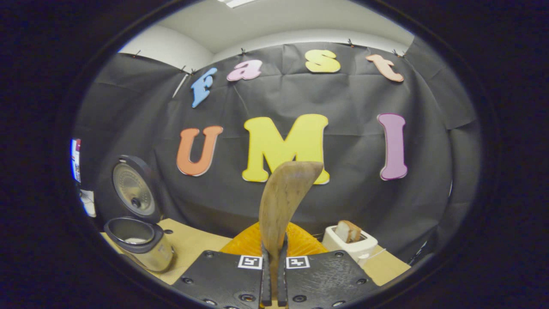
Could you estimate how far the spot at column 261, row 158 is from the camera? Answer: 0.575 metres
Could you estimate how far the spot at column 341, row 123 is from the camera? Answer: 0.484 metres
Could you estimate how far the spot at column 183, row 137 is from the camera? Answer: 0.723 metres
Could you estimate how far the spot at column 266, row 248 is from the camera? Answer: 0.084 metres
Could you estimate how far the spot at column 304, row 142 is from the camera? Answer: 0.525 metres
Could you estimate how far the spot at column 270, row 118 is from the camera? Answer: 0.584 metres
